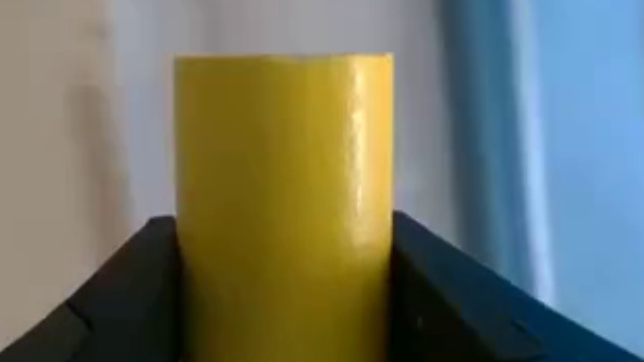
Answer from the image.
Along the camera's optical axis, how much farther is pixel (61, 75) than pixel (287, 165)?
About 12.0 cm.
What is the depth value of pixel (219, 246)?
About 8.6 cm.
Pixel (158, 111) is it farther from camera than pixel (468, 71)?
Nope.
